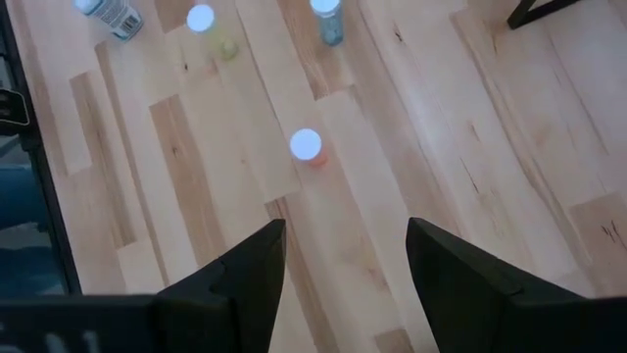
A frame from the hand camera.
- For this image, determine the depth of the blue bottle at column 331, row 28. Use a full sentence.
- The distance between the camera and the blue bottle at column 331, row 28 comes out to 304 millimeters.
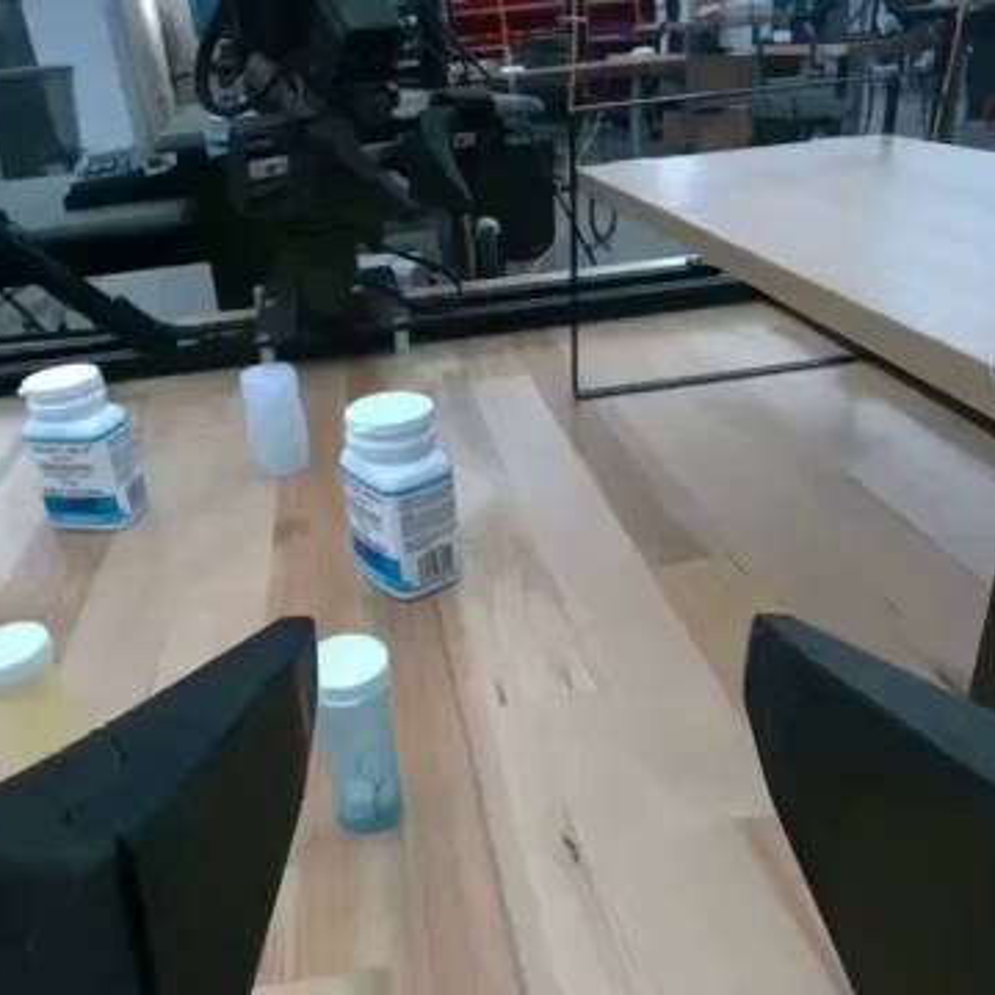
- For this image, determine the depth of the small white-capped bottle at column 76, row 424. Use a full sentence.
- The distance between the camera and the small white-capped bottle at column 76, row 424 comes out to 468 millimeters.
